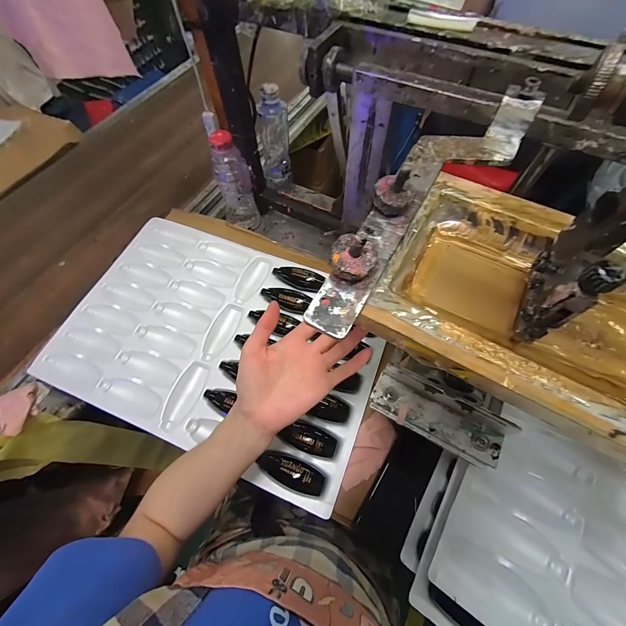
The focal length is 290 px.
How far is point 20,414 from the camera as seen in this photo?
0.528 metres

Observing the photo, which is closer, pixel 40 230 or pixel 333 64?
pixel 333 64

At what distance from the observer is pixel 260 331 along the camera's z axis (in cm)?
28.9

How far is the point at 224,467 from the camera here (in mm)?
297

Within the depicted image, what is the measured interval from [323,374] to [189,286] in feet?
1.281

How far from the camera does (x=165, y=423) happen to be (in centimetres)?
45.8

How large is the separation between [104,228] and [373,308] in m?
0.819

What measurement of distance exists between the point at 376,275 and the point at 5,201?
44.89 inches

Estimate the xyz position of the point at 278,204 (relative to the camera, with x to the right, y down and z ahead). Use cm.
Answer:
(-7.2, -22.9, 62.2)

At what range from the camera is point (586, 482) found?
335 millimetres

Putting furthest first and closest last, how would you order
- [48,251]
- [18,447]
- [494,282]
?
[48,251] > [18,447] > [494,282]

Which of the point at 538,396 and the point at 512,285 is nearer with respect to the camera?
the point at 538,396

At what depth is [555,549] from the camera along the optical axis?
0.310m

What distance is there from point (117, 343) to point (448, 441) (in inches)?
20.90

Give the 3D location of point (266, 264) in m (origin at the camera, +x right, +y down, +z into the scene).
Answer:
(-0.092, -0.095, 0.582)

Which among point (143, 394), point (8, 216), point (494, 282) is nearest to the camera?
point (494, 282)

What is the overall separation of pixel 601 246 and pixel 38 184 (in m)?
1.231

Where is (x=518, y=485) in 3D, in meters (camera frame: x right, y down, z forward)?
(0.235, 0.198, 0.336)

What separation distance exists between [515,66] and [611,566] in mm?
499

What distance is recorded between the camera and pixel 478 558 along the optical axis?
30.9 centimetres

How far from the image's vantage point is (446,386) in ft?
0.993

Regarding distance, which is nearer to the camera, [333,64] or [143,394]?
[333,64]

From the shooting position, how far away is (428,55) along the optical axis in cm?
29.2
